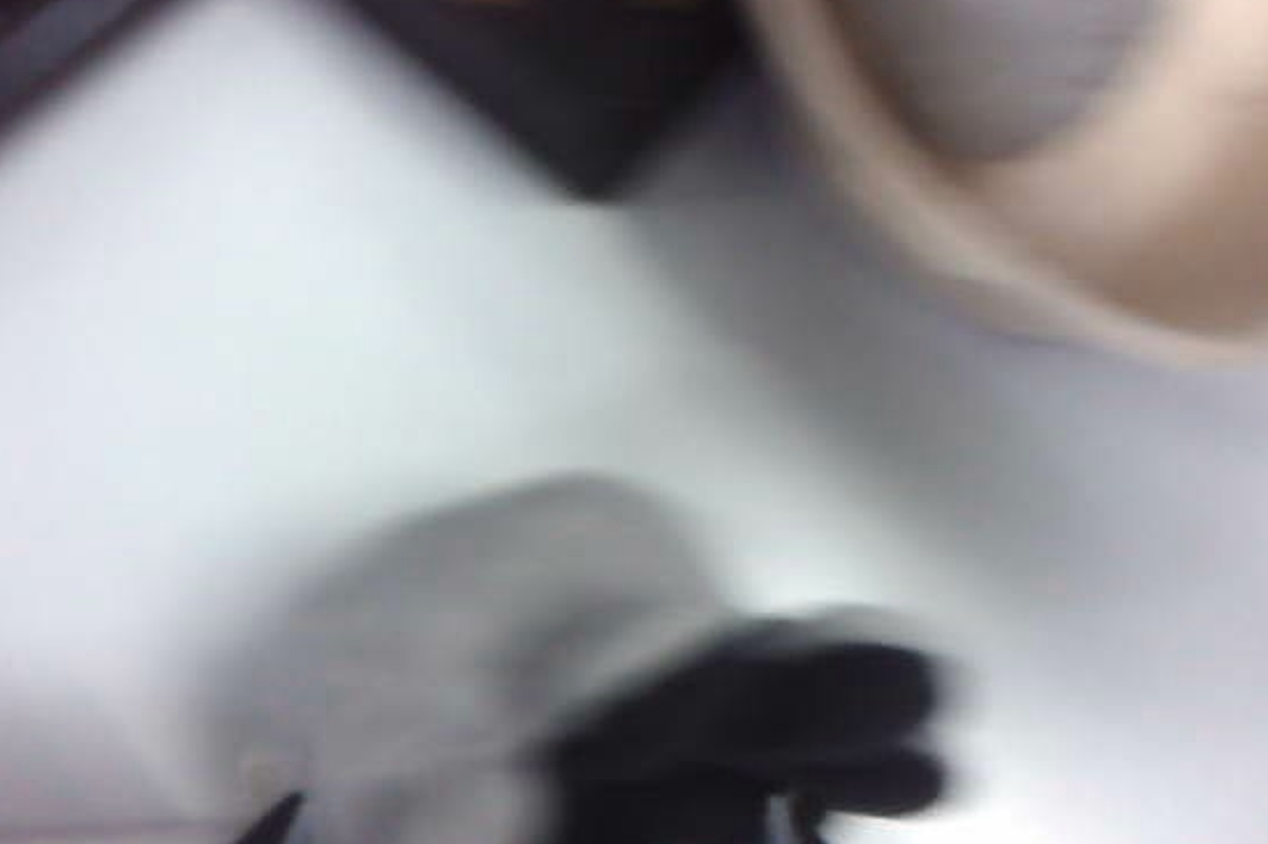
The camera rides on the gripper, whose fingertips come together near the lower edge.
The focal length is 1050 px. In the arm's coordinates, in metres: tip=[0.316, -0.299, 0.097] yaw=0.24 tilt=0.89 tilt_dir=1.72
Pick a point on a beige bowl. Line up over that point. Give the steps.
Beige bowl: at (1185, 223)
Spot straight below the gripper: (529, 812)
Offset right in the image ≈ 0.118 m
Offset up in the image ≈ 0.107 m
Image right, in the arm's axes = (cos(yaw), sin(yaw)) = (cos(0.24), sin(0.24)) = (0.971, 0.238)
Image up, in the arm's axes = (-sin(yaw), cos(yaw)) = (-0.238, 0.971)
Move = offset right · image right + offset up · image up = 0.118 · (0.971, 0.238) + 0.107 · (-0.238, 0.971) = (0.089, 0.132) m
New position = tip + move = (0.316, -0.299) + (0.089, 0.132) = (0.405, -0.167) m
Length of the move = √(0.089² + 0.132²) = 0.159 m
Already lined up (within 0.02 m)? 0.159 ≥ 0.02, so no
